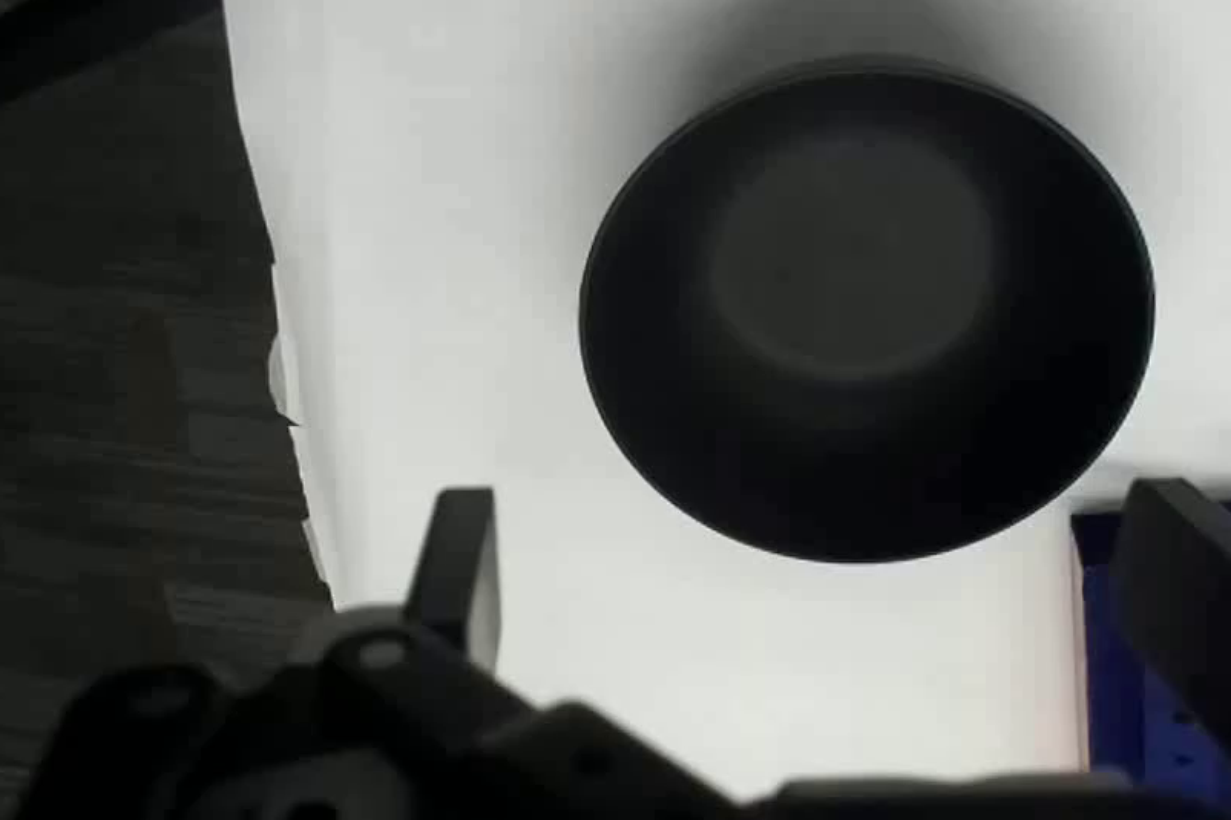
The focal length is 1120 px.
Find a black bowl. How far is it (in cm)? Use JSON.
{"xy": [869, 281], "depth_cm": 41.6}
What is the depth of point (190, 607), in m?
1.794
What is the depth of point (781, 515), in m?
0.422
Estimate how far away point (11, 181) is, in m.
1.460
